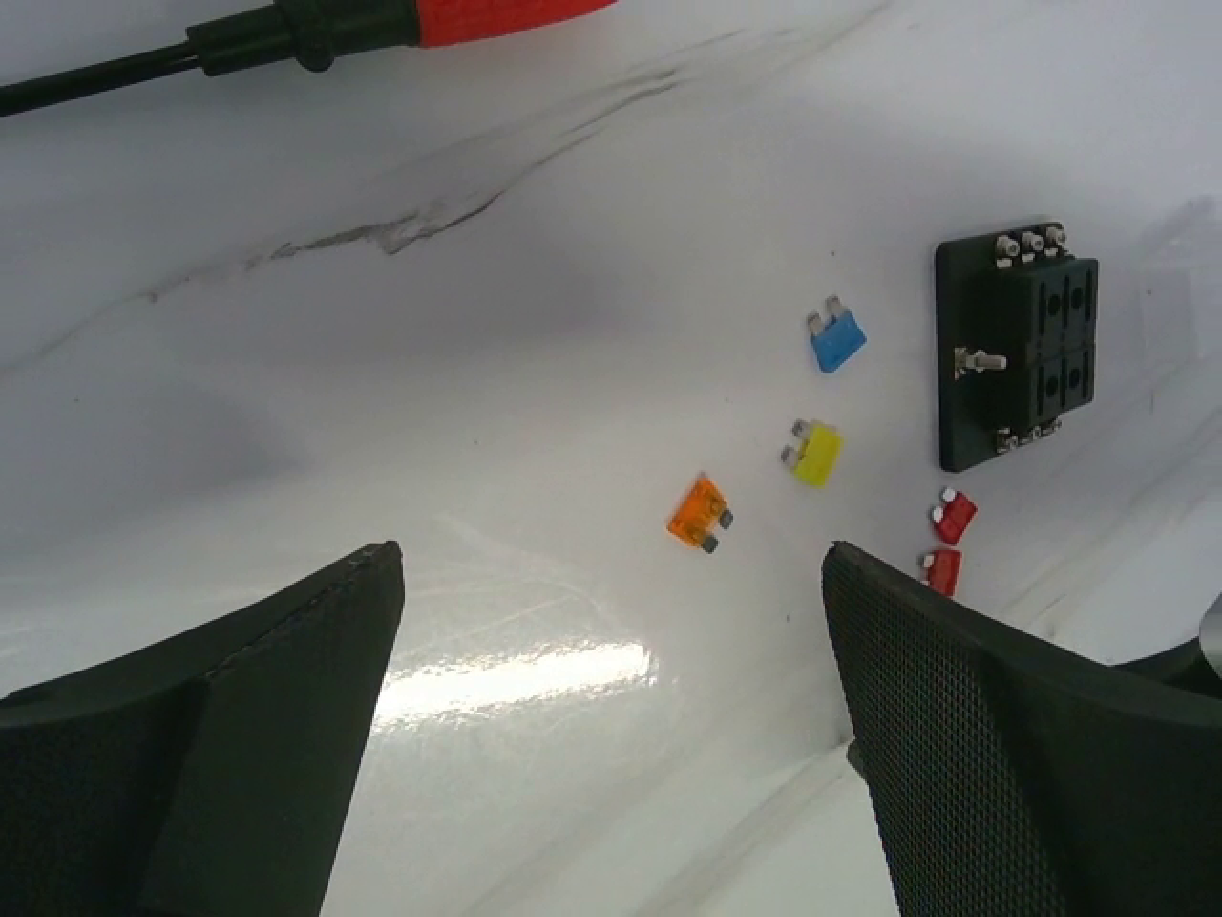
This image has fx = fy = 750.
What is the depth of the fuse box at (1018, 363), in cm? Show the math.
Real span: about 8.3 cm
Edges: (1015, 230), (1020, 446)
Span in the image = sqrt((1020 - 1015)^2 + (446 - 230)^2) = 216 px
Depth = focal length * real span / span in the image = 750 * 8.3 / 216 = 28.8 cm
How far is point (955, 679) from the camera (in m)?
0.089
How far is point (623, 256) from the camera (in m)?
0.201
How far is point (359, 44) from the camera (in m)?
0.150
